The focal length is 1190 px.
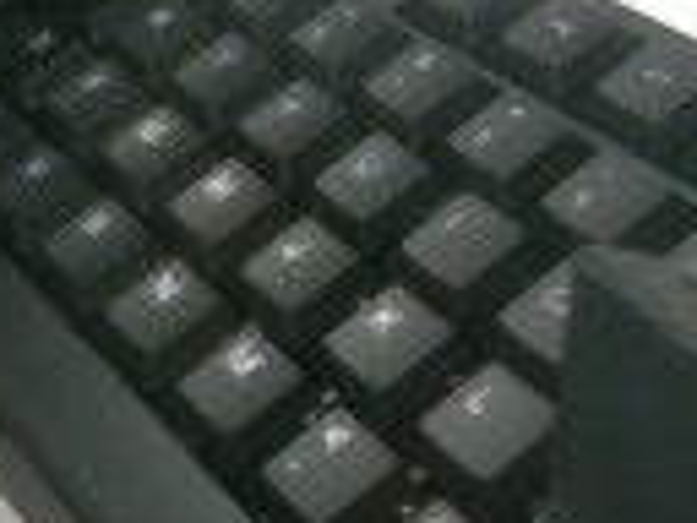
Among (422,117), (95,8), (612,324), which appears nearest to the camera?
(612,324)

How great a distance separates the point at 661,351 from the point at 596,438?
0.01m

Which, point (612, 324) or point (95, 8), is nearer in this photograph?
point (612, 324)

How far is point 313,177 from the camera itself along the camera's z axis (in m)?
0.19

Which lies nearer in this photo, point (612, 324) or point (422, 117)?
point (612, 324)

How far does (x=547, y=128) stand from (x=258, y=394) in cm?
6.2

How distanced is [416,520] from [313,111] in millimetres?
74

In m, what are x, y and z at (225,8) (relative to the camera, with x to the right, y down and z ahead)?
(-0.023, -0.047, 0.218)

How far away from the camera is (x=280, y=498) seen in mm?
156

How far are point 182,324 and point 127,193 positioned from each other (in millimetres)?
32

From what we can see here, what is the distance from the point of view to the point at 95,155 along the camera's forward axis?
0.661 feet

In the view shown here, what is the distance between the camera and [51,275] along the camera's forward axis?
0.19 m

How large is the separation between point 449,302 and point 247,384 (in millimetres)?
31

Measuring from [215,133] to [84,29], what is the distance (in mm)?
42

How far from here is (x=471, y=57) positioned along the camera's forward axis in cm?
20.7

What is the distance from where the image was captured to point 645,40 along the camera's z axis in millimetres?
200

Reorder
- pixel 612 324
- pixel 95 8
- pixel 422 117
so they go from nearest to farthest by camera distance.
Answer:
pixel 612 324
pixel 422 117
pixel 95 8

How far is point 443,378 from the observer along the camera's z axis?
167 mm

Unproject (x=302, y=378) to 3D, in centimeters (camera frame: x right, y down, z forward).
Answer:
(-0.7, 1.6, 16.7)

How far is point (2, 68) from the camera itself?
0.715ft

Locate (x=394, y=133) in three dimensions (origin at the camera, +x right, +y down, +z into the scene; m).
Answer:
(0.007, -0.021, 0.197)

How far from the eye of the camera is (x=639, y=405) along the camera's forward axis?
9.3 cm
